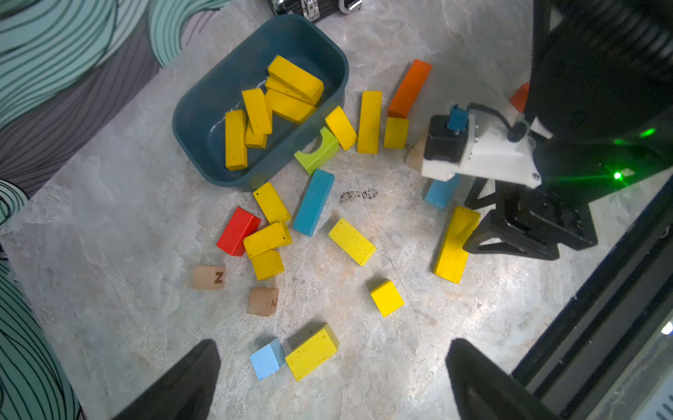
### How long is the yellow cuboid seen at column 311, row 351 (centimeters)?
It comes to about 6.3 centimetres.

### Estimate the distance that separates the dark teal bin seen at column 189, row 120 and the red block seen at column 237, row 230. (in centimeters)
Looks like 17.2 centimetres.

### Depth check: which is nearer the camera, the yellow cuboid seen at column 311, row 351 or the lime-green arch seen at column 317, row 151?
The yellow cuboid is closest.

